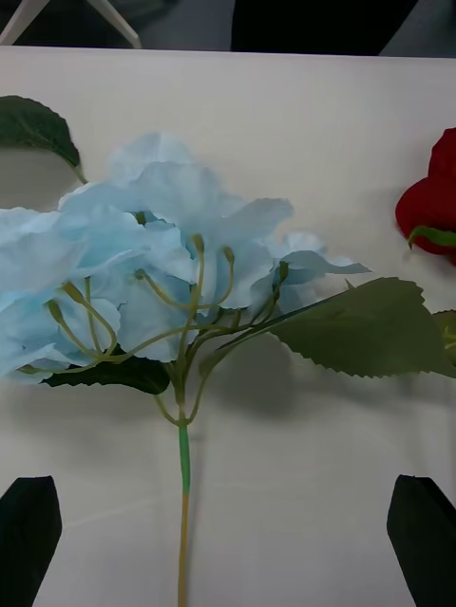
(1) Is the blue flower at [161, 257] less than 10 in from the camera?
Solution: yes
(2) Which of the surface at [430, 398] or the surface at [160, 272] is the shorter distance from the camera?
Solution: the surface at [160, 272]
(3) need distance the surface at [173, 449] to the blue flower at [161, 257]
Round it.
Solution: approx. 4 in
(4) Estimate how far from the lens the surface at [120, 437] is. Round it.
Solution: approx. 7 in
(5) How long would a straight line from the surface at [250, 85] to the surface at [430, 398] be? Round it.
Solution: approx. 9 in
(6) At what distance from the camera does the surface at [173, 449] appear? Round it.
Solution: approx. 7 in
